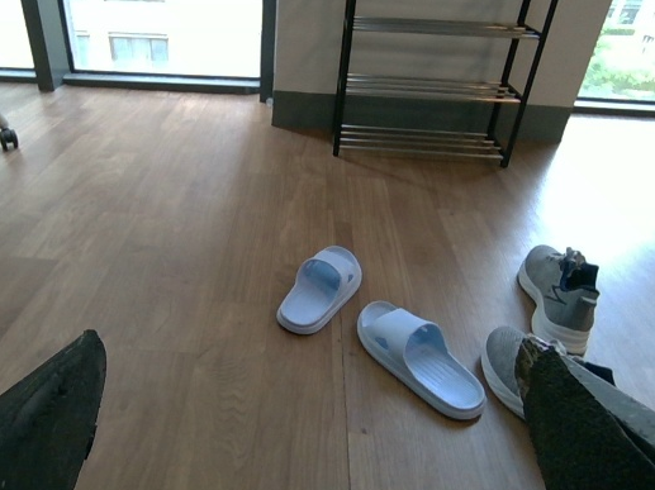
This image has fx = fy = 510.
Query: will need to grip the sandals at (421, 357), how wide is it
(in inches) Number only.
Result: 3.6
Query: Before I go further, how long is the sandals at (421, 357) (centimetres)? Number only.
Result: 22.1
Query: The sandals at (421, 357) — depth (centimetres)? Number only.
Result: 72.1
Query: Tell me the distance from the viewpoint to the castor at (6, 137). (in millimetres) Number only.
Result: 1489
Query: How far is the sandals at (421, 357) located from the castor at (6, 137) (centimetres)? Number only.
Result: 133.3
